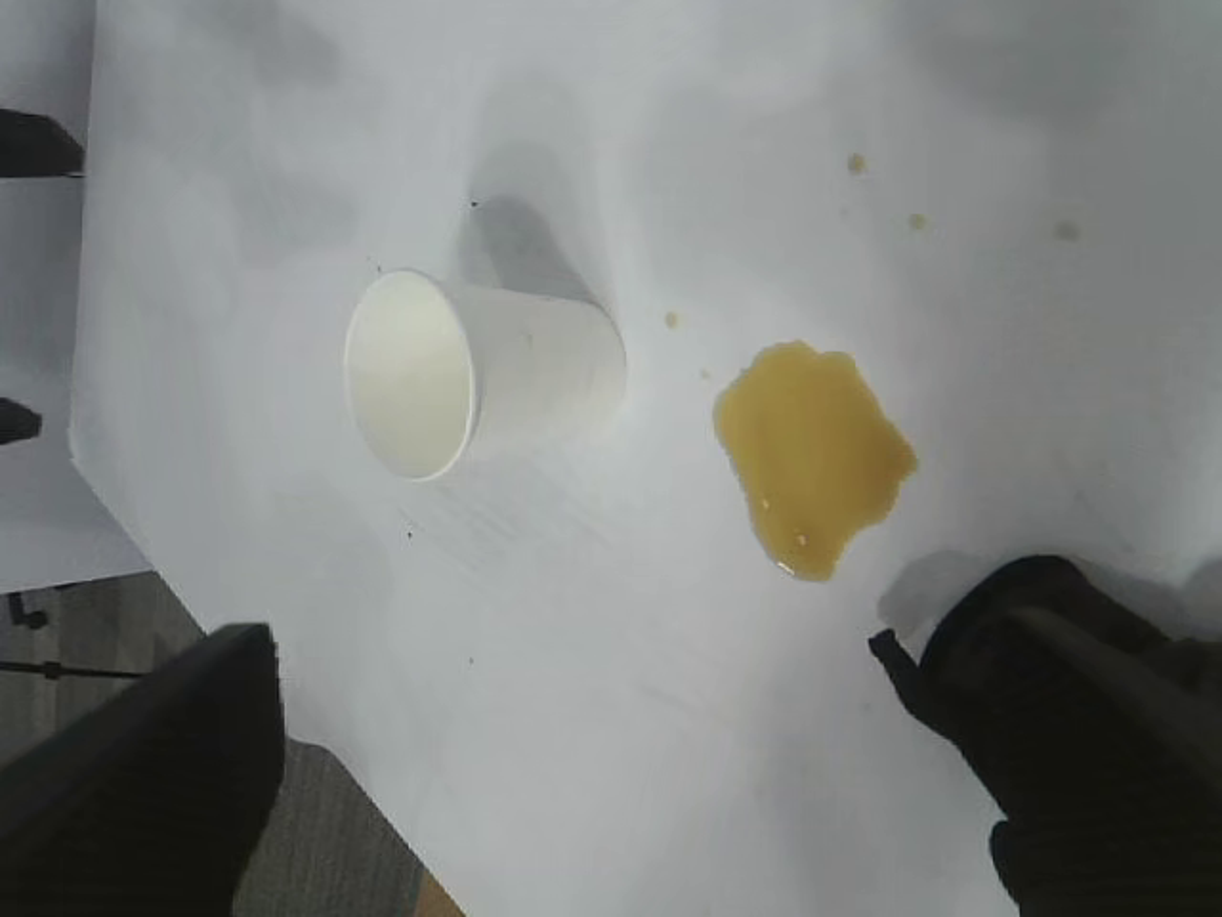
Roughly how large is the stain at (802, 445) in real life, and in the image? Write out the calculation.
Physical size ≈ 6.3 cm
Endpoints: (750, 366), (859, 530)
Size in pixels = √((859 - 750)² + (530 - 366)²) = 197 px
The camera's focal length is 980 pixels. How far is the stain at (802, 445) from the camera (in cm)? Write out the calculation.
Distance = focal length × physical size / size in pixels = 980 × 6.3 / 197 = 31.3 cm
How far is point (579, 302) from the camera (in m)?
0.36
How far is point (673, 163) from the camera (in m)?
0.34
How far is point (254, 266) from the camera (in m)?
0.54
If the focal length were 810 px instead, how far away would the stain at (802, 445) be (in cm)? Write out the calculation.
Distance = focal length × physical size / size in pixels = 810 × 6.3 / 197 = 25.9 cm
